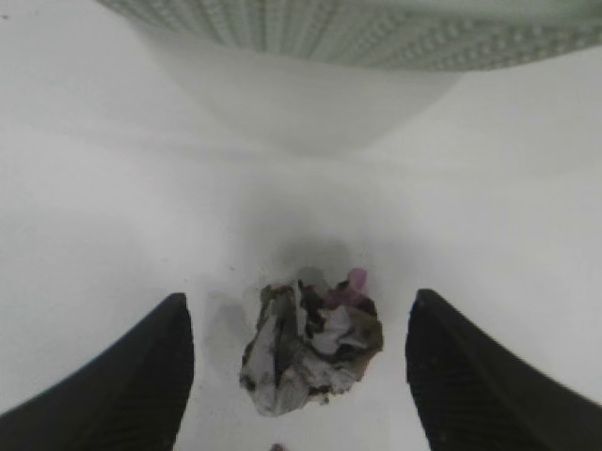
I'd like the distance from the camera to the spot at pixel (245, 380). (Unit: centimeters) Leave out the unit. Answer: 11.2
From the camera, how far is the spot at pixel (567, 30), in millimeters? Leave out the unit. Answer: 71
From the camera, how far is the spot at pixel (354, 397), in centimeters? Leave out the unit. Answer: 14.2
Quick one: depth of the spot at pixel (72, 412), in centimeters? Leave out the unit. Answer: 6.8
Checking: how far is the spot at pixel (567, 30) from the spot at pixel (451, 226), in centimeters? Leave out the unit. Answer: 8.0
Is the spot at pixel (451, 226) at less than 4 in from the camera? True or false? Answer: false
